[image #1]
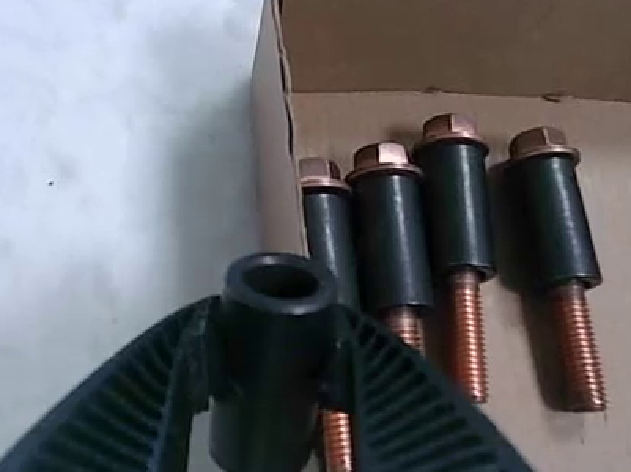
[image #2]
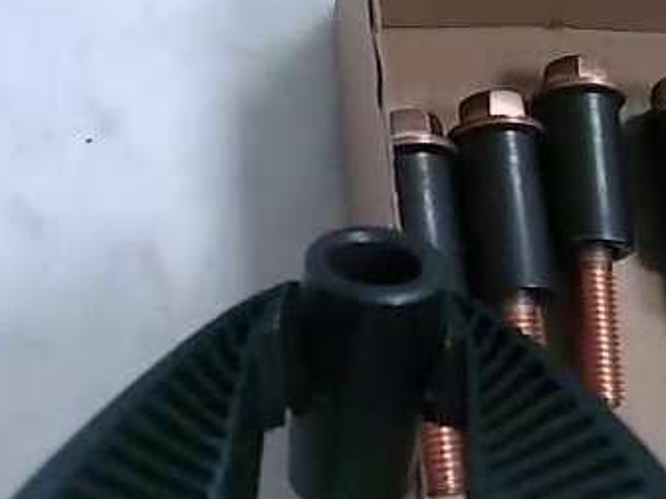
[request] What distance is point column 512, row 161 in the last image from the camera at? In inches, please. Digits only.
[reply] 7.4
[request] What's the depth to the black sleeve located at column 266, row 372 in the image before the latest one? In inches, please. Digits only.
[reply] 4.8
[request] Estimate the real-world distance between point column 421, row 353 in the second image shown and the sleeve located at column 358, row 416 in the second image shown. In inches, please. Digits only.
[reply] 0.5
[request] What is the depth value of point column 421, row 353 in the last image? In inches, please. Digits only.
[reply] 4.9
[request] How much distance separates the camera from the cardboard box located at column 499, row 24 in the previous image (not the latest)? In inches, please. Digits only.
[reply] 7.5
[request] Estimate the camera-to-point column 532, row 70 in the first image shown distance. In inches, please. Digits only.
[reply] 8.4
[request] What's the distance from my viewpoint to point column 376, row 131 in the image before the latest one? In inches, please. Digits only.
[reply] 8.3
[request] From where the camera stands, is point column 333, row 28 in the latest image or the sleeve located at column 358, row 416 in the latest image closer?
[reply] sleeve located at column 358, row 416 in the latest image
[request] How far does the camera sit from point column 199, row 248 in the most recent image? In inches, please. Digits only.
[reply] 7.5
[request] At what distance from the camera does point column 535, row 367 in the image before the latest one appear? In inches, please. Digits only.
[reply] 7.6
